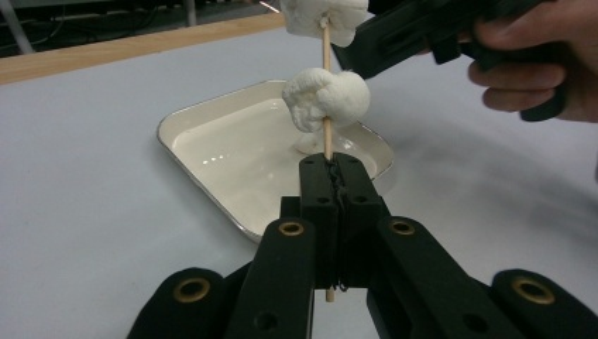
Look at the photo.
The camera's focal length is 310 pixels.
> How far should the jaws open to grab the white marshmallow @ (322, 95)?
1.4 centimetres.
